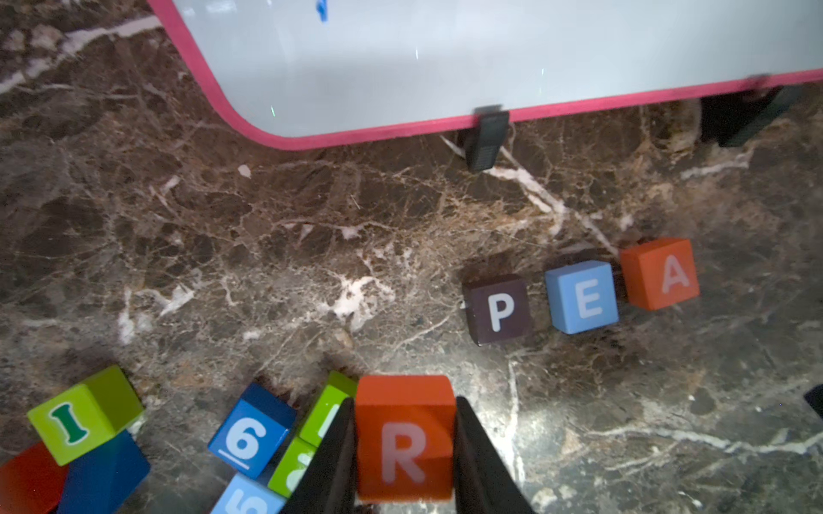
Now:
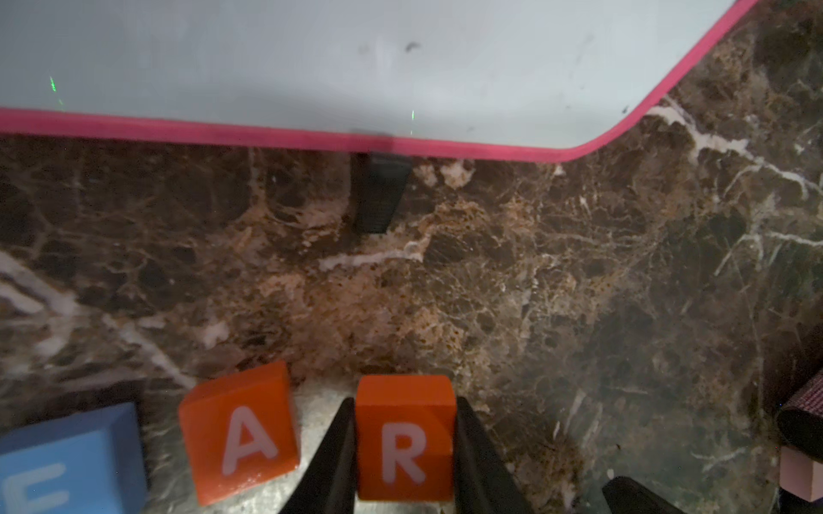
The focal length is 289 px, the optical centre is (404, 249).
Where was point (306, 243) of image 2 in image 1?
[673, 162]
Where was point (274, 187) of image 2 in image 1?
[654, 127]
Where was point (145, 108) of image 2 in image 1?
[655, 85]
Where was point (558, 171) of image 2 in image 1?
out of view
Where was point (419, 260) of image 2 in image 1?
[746, 167]
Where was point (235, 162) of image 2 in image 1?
[632, 115]
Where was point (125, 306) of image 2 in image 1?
[584, 207]
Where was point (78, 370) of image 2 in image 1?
[566, 243]
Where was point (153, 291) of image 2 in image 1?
[596, 198]
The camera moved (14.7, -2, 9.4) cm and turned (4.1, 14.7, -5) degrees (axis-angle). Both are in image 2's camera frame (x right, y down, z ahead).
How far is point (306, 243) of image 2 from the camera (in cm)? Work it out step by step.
In image 1: (673, 162)
Lens distortion: small
Corrected for the turn = (673, 162) rotated by (-4.1, -14.7, 5) degrees = (561, 213)
Disparity in x = 561 − 306 = 255 px
Pixels from centre = 561 − 404 = 157 px
Depth = (focal length × move right − pixels from centre × move ahead) ÷ disparity = (289 × 14.7 − 157 × 9.4) ÷ 255 = (4248.3 − 1475.8) ÷ 255 = 2772.5 ÷ 255 = 10.9 cm
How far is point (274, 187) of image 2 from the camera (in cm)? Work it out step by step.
In image 1: (654, 127)
Lens distortion: small
Corrected for the turn = (654, 127) rotated by (-4.1, -14.7, 5) degrees = (549, 183)
Disparity in x = 549 − 274 = 275 px
Pixels from centre = 549 − 404 = 145 px
Depth = (focal length × move right − pixels from centre × move ahead) ÷ disparity = (289 × 14.7 − 145 × 9.4) ÷ 275 = (4248.3 − 1363) ÷ 275 = 2885.3 ÷ 275 = 10.5 cm
